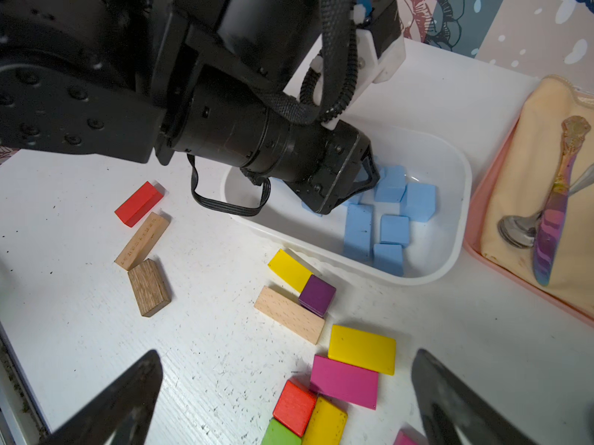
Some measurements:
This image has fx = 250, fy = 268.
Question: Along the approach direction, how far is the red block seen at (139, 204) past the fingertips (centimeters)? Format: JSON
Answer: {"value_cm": 25.9}

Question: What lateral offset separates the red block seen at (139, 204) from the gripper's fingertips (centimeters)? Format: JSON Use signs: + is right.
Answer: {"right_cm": -21.0}

